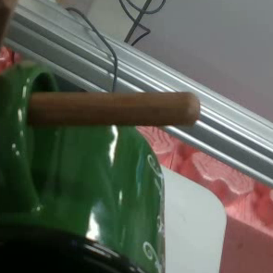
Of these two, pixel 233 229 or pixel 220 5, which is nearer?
pixel 220 5

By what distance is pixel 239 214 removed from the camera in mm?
972

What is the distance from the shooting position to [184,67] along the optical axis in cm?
92.9

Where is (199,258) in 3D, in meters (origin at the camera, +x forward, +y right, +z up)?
(0.519, 0.058, -0.113)

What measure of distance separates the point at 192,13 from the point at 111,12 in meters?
0.12

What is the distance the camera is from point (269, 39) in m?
0.88

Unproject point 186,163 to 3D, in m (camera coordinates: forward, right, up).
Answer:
(0.946, 0.084, -0.045)

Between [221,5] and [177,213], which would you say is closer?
[177,213]

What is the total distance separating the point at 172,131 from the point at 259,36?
22.9 cm

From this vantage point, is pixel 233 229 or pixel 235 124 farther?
pixel 233 229

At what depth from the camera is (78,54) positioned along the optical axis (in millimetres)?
708

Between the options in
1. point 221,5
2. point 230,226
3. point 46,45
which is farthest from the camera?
point 230,226

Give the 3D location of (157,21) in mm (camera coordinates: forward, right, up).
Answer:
(878, 32, 176)

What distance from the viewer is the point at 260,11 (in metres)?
0.85

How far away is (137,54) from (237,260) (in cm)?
48.4

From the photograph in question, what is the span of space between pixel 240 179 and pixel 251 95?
141mm

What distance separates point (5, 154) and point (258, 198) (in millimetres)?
888

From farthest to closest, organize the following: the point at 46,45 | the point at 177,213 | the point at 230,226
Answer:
the point at 230,226, the point at 46,45, the point at 177,213

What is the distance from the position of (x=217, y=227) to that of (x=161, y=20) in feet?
1.38

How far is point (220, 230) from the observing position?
0.55 metres

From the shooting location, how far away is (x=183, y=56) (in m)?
0.92

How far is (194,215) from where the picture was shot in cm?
55.2

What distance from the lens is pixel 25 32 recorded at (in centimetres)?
68.7
